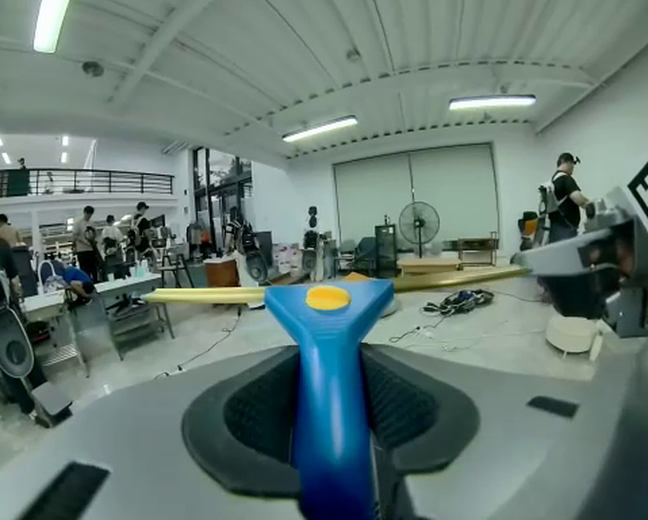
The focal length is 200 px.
- If you measured straight from the standing fan at [418, 225] to pixel [325, 132] with a ruler, what would you get?
- 2.54 m
- is the camera less than 6 m away from pixel [466, 257]
- yes
- Tell me the distance from the viewpoint to the standing fan at [418, 225].
- 3.63 m
